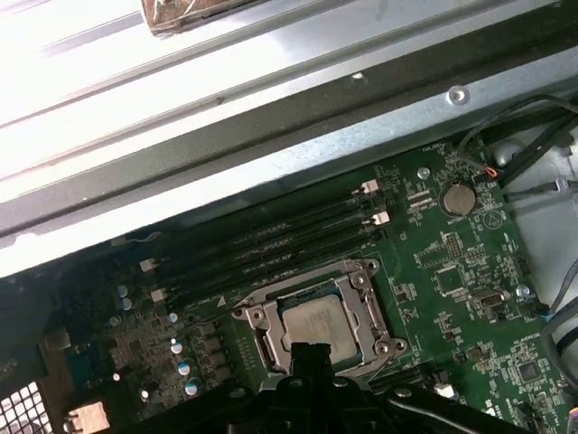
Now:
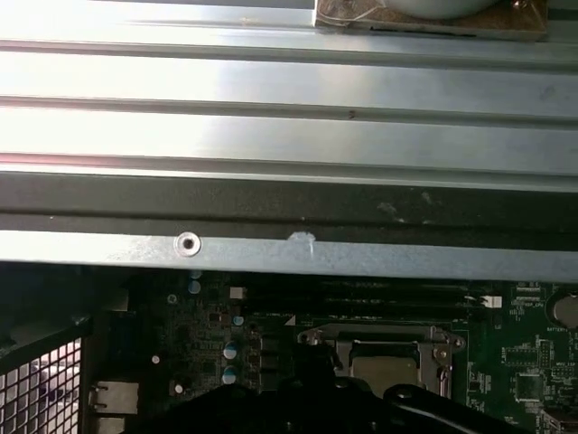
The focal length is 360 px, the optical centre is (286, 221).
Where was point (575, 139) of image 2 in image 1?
[423, 43]
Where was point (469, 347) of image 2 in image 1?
[384, 266]
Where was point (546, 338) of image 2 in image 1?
[450, 231]
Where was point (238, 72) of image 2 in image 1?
[105, 104]
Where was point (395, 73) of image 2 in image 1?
[240, 49]
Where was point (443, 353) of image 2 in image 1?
[360, 279]
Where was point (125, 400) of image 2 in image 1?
[96, 419]
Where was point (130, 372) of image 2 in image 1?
[96, 394]
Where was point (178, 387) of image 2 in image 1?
[144, 392]
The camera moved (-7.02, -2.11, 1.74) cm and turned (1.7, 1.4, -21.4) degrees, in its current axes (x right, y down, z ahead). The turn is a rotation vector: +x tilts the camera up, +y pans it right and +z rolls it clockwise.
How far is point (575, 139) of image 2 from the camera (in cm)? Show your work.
Match in image 1: (423, 43)
Lens distortion: small
Corrected for the turn = (423, 43) rotated by (-1.7, -1.4, 21.4) degrees = (464, 117)
Shift in x = 464 - 575 = -111 px
Pixels from centre = 464 - 286 = 178 px
Depth = (focal length * move right - pixels from centre * move ahead) / shift = (360 * (-7.02) - 178 * 1.74) / (-111) = (-2527.2 - 309.72) / (-111) = -2836.92 / (-111) = 25.6 cm
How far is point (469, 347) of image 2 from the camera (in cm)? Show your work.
Match in image 1: (384, 266)
Lens distortion: small
Corrected for the turn = (384, 266) rotated by (-1.7, -1.4, 21.4) degrees = (350, 307)
Shift in x = 350 - 469 = -119 px
Pixels from centre = 350 - 286 = 64 px
Depth = (focal length * move right - pixels from centre * move ahead) / shift = (360 * (-7.02) - 64 * 1.74) / (-119) = (-2527.2 - 111.36) / (-119) = -2638.56 / (-119) = 22.2 cm
